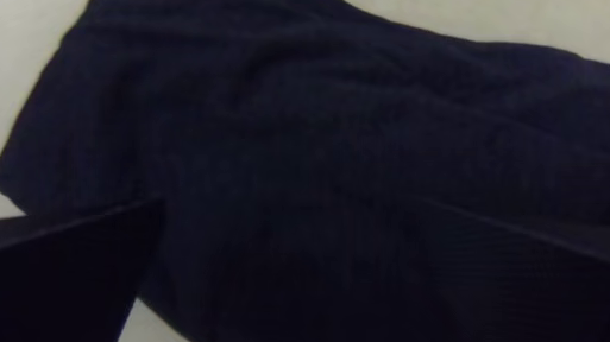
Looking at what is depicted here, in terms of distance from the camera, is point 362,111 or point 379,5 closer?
point 362,111

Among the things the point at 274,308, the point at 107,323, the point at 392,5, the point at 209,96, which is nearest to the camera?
the point at 107,323

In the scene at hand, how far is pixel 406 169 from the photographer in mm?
155

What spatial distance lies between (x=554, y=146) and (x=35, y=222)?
0.177 metres

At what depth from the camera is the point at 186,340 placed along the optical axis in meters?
0.167

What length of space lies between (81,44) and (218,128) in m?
0.105

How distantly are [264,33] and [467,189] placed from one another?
11.4cm

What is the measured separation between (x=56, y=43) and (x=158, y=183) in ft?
0.463

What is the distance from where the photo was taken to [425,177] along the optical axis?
153mm

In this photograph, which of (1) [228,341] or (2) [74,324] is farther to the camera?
(1) [228,341]

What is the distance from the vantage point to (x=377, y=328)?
145 millimetres

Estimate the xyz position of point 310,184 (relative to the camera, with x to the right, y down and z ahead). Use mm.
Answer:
(2, 5, 157)

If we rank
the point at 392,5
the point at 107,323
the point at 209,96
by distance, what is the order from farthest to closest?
the point at 392,5, the point at 209,96, the point at 107,323

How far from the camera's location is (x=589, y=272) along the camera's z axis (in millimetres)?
50

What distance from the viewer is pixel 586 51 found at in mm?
191

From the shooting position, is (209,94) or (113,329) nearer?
(113,329)

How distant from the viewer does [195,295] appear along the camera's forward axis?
0.154m

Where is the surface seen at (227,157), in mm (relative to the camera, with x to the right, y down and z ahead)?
(-31, -5, 161)

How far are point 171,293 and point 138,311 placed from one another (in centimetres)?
3.2

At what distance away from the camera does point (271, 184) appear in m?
0.158

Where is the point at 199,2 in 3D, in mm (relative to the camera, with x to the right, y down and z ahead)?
(-55, -85, 192)

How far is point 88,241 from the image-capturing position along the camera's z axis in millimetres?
70

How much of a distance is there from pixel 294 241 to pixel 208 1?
12.7cm
